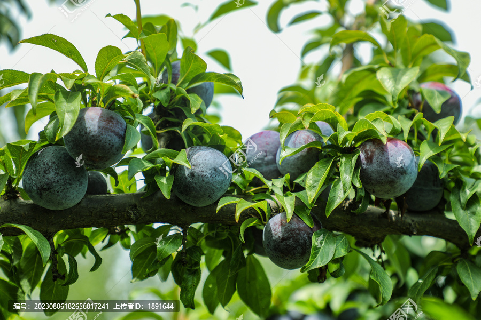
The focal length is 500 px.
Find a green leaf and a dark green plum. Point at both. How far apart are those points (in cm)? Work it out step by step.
Green leaf: pixel (59, 47), depth ≈ 41.4 cm
Dark green plum: pixel (54, 178), depth ≈ 40.3 cm
Gap in the image plane ≈ 10.9 cm
Depth gap = 41.4 - 40.3 = 1.1 cm
Straight-line distance = sqrt(gap in the image plane^2 + depth gap^2) = sqrt(10.9^2 + 1.1^2) = 11.0 cm
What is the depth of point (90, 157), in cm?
39.6
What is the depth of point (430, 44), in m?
0.559
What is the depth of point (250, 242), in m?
0.499
